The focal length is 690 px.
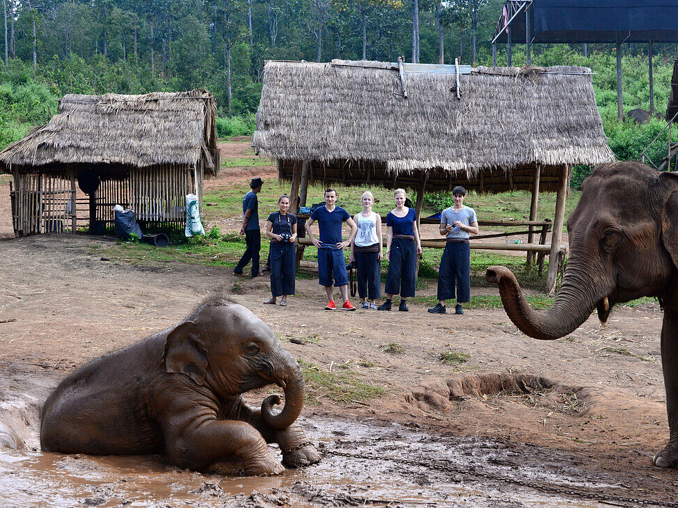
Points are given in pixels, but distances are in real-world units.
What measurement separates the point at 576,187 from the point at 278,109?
1684 cm

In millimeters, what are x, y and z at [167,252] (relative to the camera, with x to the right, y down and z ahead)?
(-4091, -41, 16643)

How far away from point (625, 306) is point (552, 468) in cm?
916

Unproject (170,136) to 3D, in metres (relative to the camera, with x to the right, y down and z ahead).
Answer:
(-4.44, -3.09, 18.35)

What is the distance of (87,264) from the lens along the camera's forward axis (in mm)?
14417

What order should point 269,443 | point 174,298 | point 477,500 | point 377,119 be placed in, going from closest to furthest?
point 477,500, point 269,443, point 174,298, point 377,119

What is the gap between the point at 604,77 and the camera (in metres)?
45.7

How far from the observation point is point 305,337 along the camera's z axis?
8.44 metres

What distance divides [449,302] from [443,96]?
453 centimetres

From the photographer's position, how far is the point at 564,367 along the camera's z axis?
8013mm

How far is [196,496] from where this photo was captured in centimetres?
366

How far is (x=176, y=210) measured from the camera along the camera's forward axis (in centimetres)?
1830

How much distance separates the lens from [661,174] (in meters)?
4.59

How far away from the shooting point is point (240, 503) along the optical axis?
3.58 m

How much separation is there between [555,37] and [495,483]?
41.6 meters

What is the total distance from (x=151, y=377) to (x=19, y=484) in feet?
3.58

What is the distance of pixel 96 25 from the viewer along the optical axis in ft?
198

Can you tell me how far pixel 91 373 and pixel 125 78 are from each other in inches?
1781

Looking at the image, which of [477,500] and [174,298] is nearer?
[477,500]

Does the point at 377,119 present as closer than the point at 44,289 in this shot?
No

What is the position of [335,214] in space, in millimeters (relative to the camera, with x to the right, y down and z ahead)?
(-55, -641, 11184)

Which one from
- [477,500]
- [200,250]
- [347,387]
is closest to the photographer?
[477,500]
